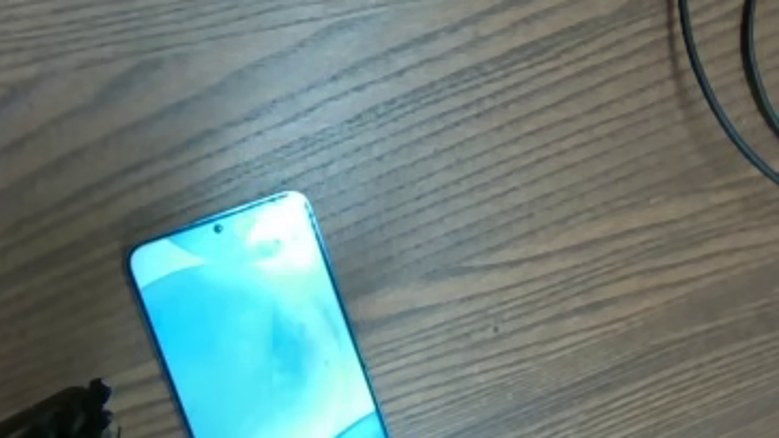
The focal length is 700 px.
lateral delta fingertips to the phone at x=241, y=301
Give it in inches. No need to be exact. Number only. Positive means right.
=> -3
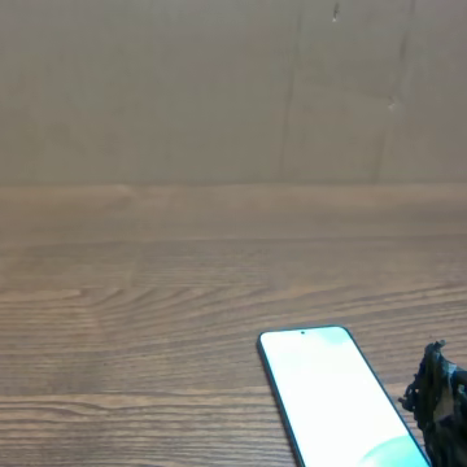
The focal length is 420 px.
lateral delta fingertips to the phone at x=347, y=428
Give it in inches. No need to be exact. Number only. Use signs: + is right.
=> +4
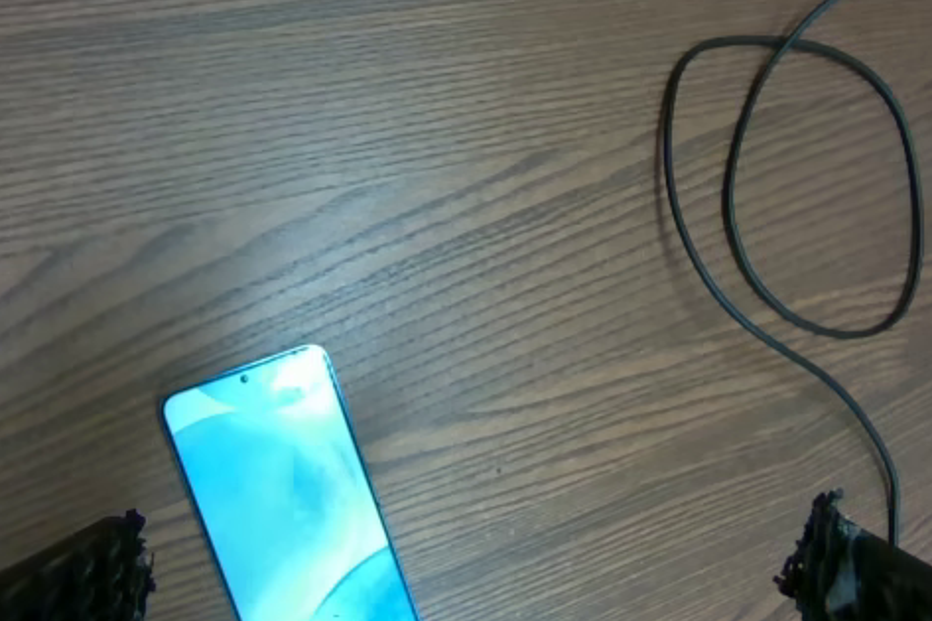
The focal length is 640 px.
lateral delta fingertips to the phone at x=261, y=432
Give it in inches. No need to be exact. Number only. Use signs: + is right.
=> -3
